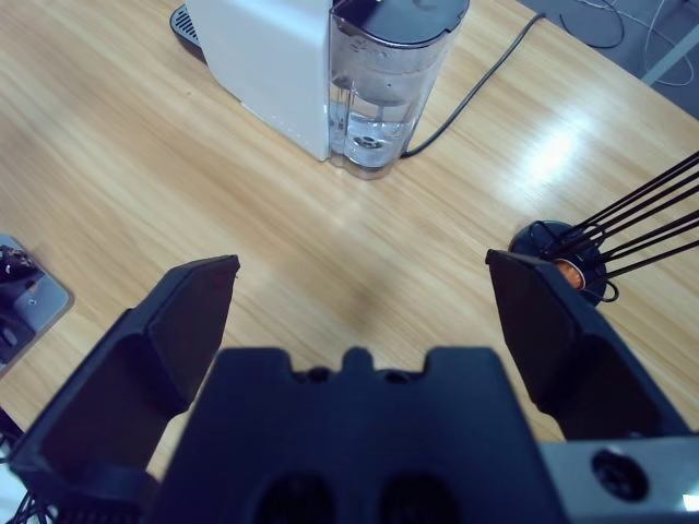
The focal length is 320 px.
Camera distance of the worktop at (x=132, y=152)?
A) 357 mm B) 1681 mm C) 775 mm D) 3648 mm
A

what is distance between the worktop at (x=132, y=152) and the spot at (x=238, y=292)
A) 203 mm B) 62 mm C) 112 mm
A

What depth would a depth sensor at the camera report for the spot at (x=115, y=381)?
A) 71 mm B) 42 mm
A

